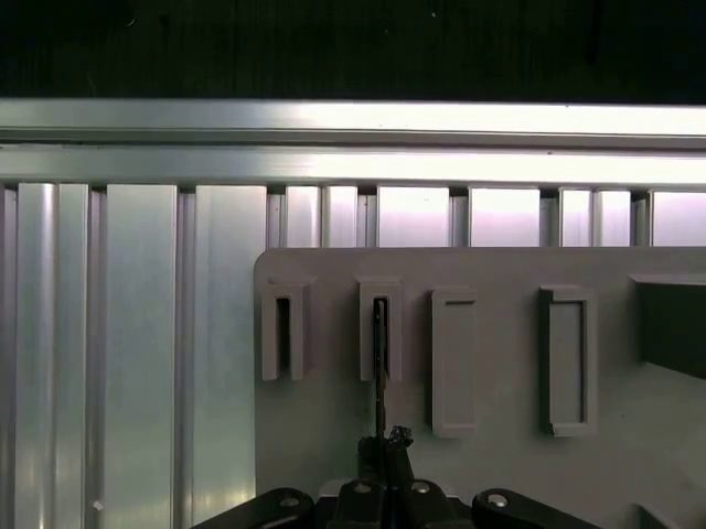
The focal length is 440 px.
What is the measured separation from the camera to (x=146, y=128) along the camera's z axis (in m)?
0.188

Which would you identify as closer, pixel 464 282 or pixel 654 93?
pixel 464 282

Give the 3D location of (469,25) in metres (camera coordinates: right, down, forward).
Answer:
(0.273, -0.567, 1.002)

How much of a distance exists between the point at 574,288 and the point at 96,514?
0.753 ft

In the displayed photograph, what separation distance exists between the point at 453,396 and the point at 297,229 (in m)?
0.095

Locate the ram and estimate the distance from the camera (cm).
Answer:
[377, 353], 16.7 cm

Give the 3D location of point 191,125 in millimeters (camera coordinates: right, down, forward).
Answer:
(-69, -63, 188)

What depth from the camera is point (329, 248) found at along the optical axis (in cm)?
18.4

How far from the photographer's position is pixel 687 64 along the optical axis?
3.311 ft

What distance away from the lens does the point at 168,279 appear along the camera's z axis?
0.622 ft

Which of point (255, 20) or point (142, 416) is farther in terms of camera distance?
point (255, 20)

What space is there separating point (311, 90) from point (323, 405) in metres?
0.947

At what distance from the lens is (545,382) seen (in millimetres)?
177

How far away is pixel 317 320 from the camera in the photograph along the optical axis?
0.601 feet

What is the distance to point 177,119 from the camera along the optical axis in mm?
188

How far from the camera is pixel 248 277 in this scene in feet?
0.619

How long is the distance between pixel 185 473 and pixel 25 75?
1.203 m

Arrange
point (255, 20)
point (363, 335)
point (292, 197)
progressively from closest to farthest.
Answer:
1. point (363, 335)
2. point (292, 197)
3. point (255, 20)
